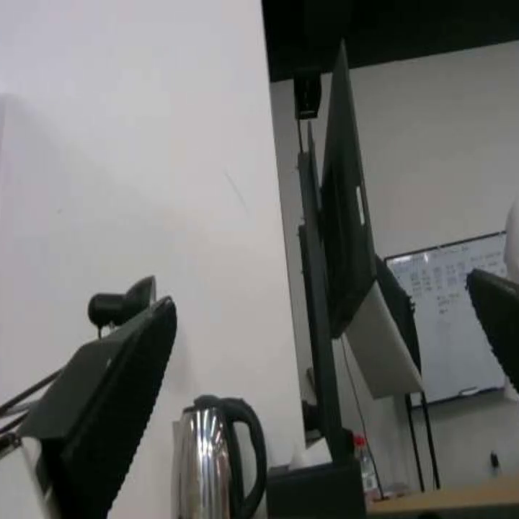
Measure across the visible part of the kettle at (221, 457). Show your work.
Real size: about 21.6 cm
Edges: (173, 457), (266, 457)
Size in pixels = 266 - 173 = 93 px
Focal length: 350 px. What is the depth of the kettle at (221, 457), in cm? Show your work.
Depth = focal length * real size / size in pixels = 350 * 21.6 / 93 = 81.3 cm
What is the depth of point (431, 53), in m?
3.323
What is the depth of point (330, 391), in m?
1.079
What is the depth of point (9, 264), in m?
1.053
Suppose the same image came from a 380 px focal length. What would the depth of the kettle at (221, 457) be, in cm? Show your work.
Depth = focal length * real size / size in pixels = 380 * 21.6 / 93 = 88.3 cm
